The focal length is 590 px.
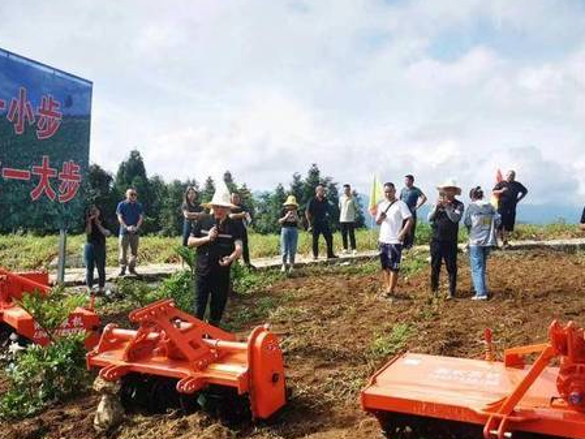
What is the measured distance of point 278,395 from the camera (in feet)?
14.4

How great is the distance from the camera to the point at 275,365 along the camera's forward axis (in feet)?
14.2

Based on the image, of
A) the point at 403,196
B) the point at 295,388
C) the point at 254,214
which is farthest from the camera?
the point at 254,214

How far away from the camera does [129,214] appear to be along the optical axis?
1122 centimetres

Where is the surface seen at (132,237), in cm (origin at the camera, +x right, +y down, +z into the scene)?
(-312, 36, 1153)

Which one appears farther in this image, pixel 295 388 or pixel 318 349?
pixel 318 349

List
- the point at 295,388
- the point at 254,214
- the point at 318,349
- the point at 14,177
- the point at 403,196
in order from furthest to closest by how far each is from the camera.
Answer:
the point at 254,214 → the point at 403,196 → the point at 14,177 → the point at 318,349 → the point at 295,388

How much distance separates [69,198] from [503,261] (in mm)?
8098

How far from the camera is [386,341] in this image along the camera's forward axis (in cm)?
621

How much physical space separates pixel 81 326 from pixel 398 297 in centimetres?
442

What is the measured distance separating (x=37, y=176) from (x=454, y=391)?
814cm

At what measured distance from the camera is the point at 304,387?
504cm

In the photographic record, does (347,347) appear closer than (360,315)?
Yes

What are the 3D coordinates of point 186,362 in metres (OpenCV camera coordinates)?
(-0.81, 1.11, 4.51)

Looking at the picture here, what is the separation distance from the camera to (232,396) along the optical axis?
14.2 feet

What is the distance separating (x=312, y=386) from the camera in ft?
16.6

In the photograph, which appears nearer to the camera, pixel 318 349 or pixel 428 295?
pixel 318 349

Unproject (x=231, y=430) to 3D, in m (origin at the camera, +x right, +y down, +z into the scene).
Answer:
(-0.44, 1.52, 4.19)

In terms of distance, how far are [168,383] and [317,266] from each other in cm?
783

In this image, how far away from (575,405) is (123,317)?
6571 millimetres

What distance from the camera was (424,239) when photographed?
1611cm

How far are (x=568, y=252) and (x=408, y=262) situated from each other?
10.9 ft

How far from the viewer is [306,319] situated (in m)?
7.71
